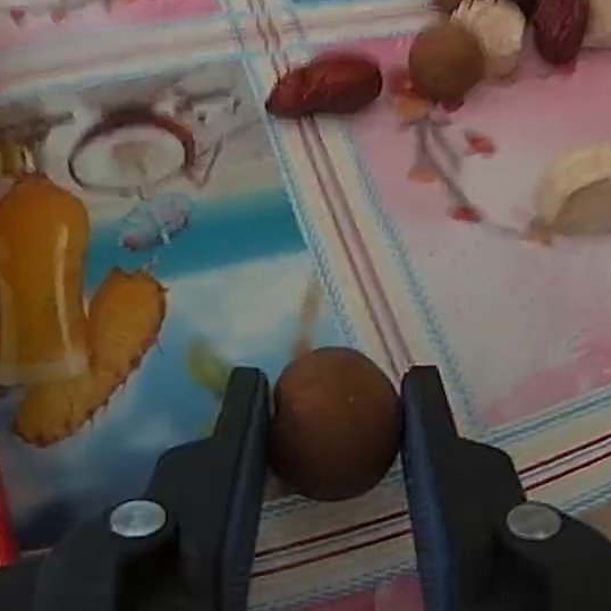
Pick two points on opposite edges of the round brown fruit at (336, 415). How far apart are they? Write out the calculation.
True span ≈ 2.7 cm
Edge pixels: (328, 501), (343, 346)
Apparent span = √((343 - 328)² + (501 - 346)²) = 156 px
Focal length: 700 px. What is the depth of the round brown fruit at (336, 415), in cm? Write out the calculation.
Distance = focal length · true span / apparent span = 700 · 2.7 / 156 = 12.1 cm
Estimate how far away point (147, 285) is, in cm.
15.5
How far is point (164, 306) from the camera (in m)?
0.152
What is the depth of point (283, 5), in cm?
22.1
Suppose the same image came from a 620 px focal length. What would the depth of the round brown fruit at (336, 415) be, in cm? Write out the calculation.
Distance = focal length · true span / apparent span = 620 · 2.7 / 156 = 10.7 cm
